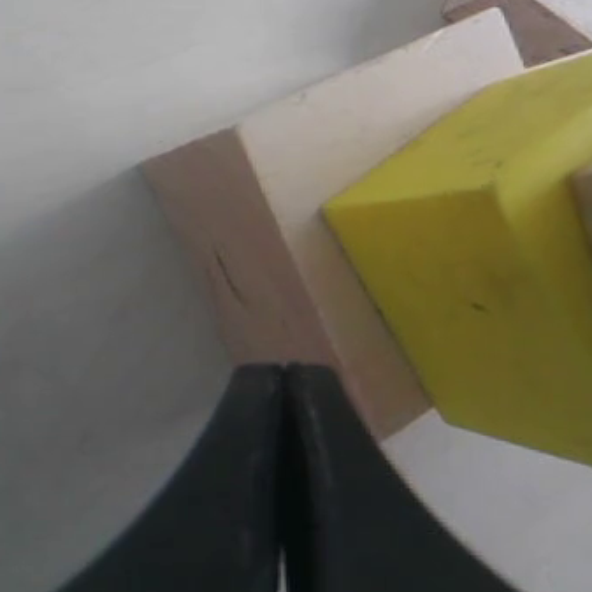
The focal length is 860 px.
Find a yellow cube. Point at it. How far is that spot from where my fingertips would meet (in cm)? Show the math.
Where the fingertips would meet: at (294, 429), depth ~ 12.0 cm
Yellow cube: at (464, 239), depth ~ 15.0 cm
Forward = object depth - fingertip depth = 15.0 - 12.0 = 3.0 cm
Right of the fingertips ~ 3.0 cm
Down from the fingertips ~ -2.5 cm
Total distance = sqrt(forward**2 + right**2 + down**2) = sqrt(3.0**2 + 3.0**2 + (-2.5)**2) = 4.9 cm
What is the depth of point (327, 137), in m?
0.194
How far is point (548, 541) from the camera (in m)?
0.309
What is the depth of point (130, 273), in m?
0.254
